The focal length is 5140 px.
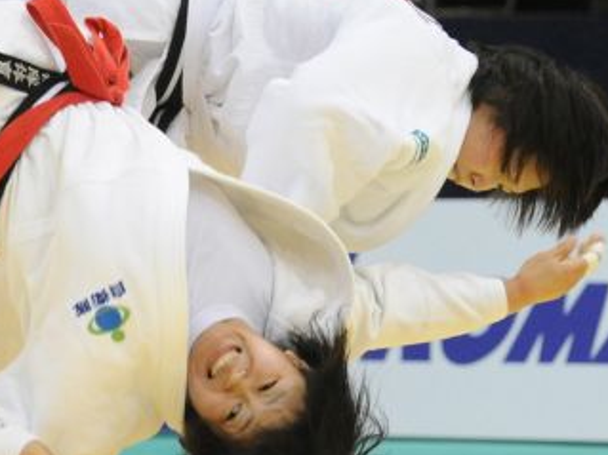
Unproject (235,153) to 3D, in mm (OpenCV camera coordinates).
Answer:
(-109, -119, 8212)

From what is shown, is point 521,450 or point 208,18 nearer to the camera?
point 208,18

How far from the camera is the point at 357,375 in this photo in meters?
11.8

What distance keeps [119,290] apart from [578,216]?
1.61 metres

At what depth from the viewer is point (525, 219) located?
25.9 ft

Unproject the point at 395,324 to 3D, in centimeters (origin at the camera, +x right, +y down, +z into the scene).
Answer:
(12, 13, 698)

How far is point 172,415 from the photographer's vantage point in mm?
6431

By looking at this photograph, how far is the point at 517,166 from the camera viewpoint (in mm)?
7738

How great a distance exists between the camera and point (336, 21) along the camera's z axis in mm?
8070

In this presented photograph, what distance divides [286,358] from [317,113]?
1.17 m

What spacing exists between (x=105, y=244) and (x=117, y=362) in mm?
151

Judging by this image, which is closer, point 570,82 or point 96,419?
point 96,419

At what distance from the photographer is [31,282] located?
6558mm

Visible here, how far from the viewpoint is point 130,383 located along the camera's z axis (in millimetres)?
6382

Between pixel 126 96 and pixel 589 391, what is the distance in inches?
222

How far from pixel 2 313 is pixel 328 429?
56.8 inches

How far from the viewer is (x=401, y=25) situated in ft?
25.7

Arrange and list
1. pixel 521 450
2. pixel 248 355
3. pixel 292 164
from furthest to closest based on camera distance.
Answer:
pixel 521 450 → pixel 292 164 → pixel 248 355

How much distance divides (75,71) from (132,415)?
60 cm

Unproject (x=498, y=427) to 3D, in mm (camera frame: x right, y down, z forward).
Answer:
(506, 521, 13404)

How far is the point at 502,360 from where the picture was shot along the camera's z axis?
13468 millimetres

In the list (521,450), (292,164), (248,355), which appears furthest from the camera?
(521,450)

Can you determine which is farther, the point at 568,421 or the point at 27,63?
the point at 568,421
